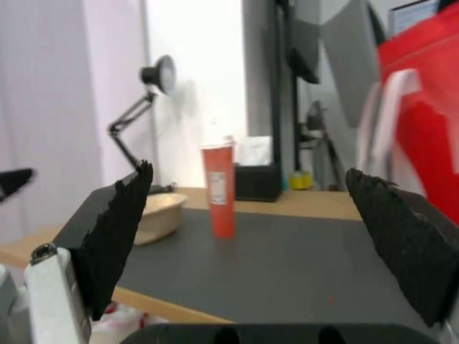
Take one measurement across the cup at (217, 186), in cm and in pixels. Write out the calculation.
True span ≈ 6.6 cm
Opposite edges: (207, 187), (234, 186)
Span in pixels = √((234 − 207)² + (187 − 186)²) = 27 px
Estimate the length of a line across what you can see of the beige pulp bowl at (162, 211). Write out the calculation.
True span ≈ 14.3 cm
Opposite edges: (154, 241), (168, 193)
Span in pixels = √((168 − 154)² + (241 − 193)²) = 50 px
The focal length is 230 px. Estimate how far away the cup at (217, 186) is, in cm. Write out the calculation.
Distance = focal length × true span / span in pixels = 230 × 6.6 / 27 = 56.2 cm
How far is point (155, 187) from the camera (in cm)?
107.3
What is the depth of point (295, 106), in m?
1.528
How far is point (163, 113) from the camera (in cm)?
119.5
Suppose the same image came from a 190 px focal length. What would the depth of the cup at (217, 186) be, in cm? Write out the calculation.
Distance = focal length × true span / span in pixels = 190 × 6.6 / 27 = 46.4 cm
